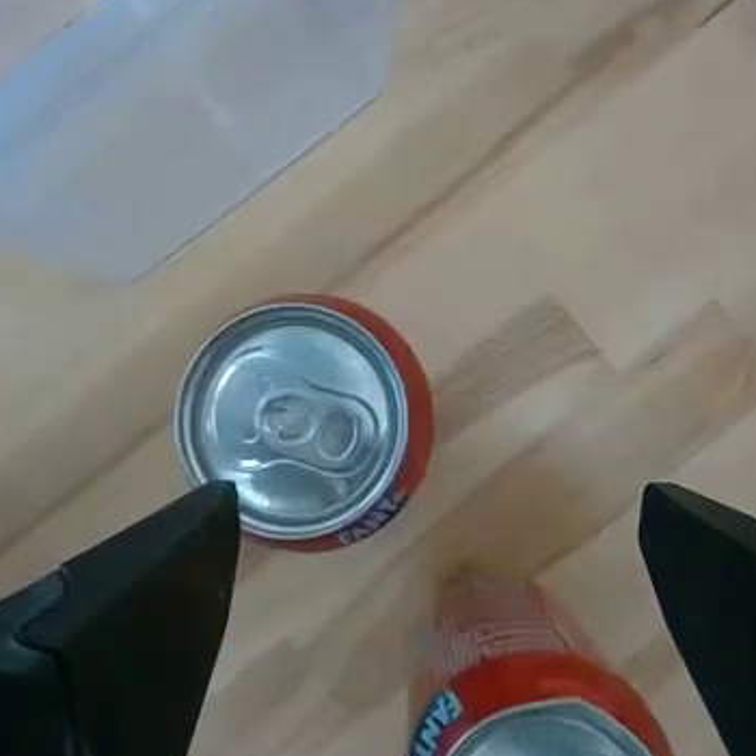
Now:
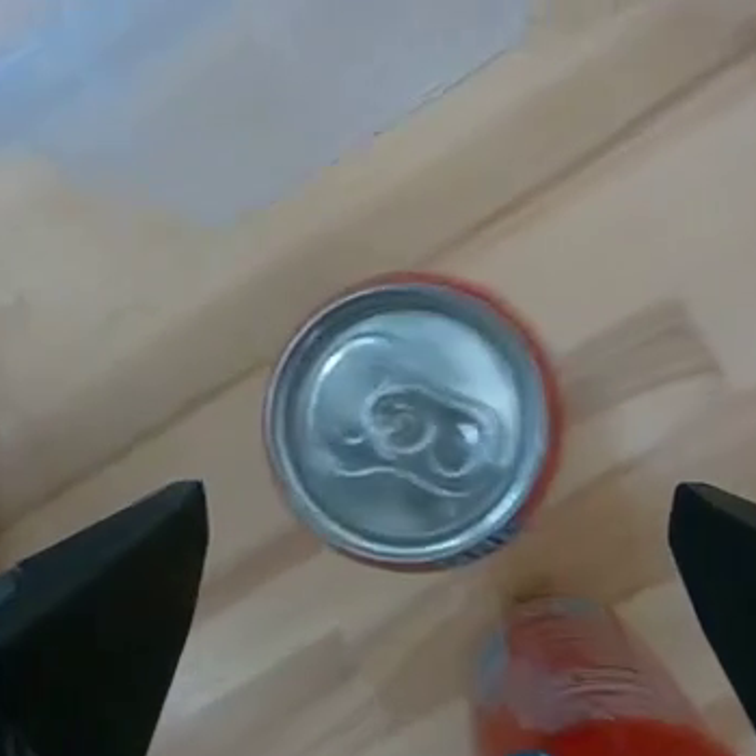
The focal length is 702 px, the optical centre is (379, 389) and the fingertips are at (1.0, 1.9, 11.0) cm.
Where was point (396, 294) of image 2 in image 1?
[271, 313]
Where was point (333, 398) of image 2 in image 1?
[230, 407]
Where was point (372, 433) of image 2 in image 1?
[265, 431]
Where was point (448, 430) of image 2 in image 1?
[328, 420]
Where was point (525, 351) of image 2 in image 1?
[381, 345]
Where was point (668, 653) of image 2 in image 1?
[588, 614]
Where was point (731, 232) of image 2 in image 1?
[592, 230]
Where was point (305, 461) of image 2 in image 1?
[211, 462]
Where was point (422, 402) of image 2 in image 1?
[303, 401]
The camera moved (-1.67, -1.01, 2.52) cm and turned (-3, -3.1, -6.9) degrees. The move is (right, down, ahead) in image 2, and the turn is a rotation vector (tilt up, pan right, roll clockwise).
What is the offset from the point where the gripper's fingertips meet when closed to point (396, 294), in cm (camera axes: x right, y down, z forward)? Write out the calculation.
Same point in image 1: (271, 313)
Lens distortion: small
Without the rotation = (271, 313) rotated by (3, 3.1, 6.9) degrees = (321, 266)
Shift in x = 321 − 396 = -75 px
Pixels from centre = 321 − 379 = -58 px
Depth = (focal length × move right − pixels from centre × move ahead) / shift = (702 × (-1.67) − (-58) × 2.52) / (-75) = (-1172.34 − (-146.16)) / (-75) = -1026.18 / (-75) = 13.7 cm
Right of the camera = (x − centre x) × depth / focal length = (396 − 379) × 13.7 / 702 = 0.3 cm
Down from the camera = (y − centre y) × depth / focal length = (294 − 389) × 13.7 / 702 = -1.9 cm
Offset = (right, down, depth) − fingertips = (0.3, -1.9, 13.7) − (1.0, 1.9, 11.0) = (-0.7, -3.8, 2.7) cm
If I closed now, would that point be between the fingertips? no
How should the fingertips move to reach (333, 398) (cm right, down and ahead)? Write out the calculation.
Same point in image 1: (230, 407)
Lens distortion: small
Without the rotation = (230, 407) rotated by (3, 3.1, 6.9) degrees = (270, 355)
Shift in x = 270 − 333 = -63 px
Pixels from centre = 270 − 379 = -109 px
Depth = (focal length × move right − pixels from centre × move ahead) / shift = (702 × (-1.67) − (-109) × 2.52) / (-63) = (-1172.34 − (-274.68)) / (-63) = -897.66 / (-63) = 14.2 cm
Right of the camera = (x − centre x) × depth / focal length = (333 − 379) × 14.2 / 702 = -0.9 cm
Down from the camera = (y − centre y) × depth / focal length = (398 − 389) × 14.2 / 702 = 0.2 cm
Offset = (right, down, depth) − fingertips = (-0.9, 0.2, 14.2) − (1.0, 1.9, 11.0) = (-1.9, -1.7, 3.2) cm
If I closed now, would that point be between the fingertips? no
